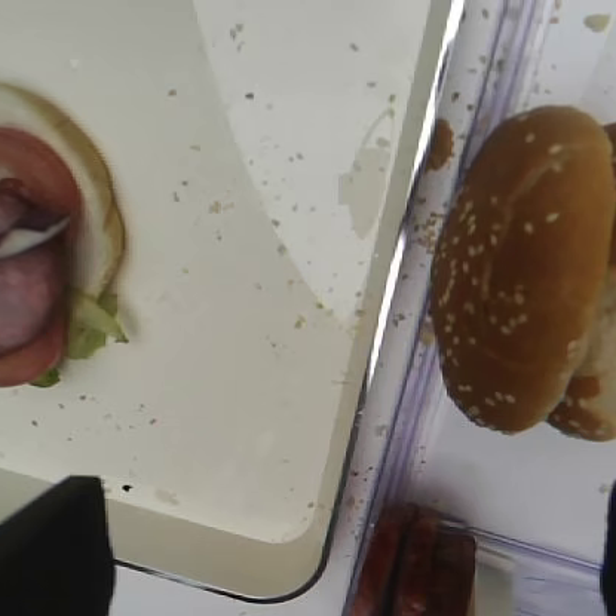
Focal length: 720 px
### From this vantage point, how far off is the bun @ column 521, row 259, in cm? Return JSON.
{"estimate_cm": 16}

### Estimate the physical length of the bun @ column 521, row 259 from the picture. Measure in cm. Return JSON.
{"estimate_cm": 8}

